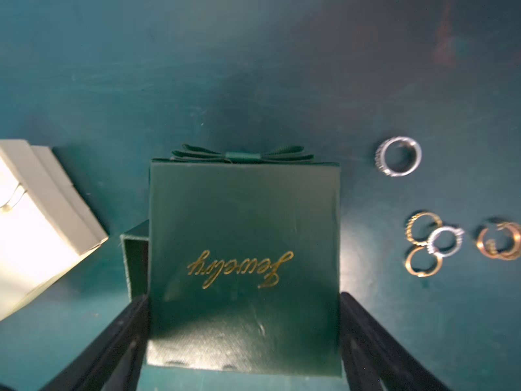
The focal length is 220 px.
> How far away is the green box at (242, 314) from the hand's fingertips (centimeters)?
I estimate 1.0 cm.
